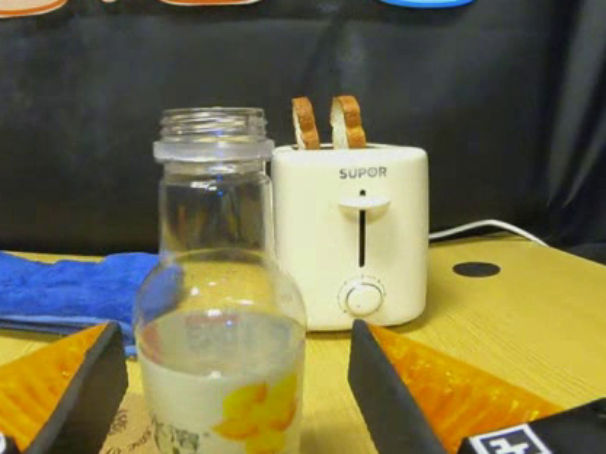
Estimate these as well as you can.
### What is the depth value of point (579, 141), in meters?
0.657 meters

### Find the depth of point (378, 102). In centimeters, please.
58.8 centimeters

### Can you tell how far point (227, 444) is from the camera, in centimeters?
17.0 centimeters

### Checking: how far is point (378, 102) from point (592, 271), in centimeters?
38.6 centimeters

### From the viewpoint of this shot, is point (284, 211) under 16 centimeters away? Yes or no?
No

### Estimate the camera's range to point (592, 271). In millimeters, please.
515 millimeters

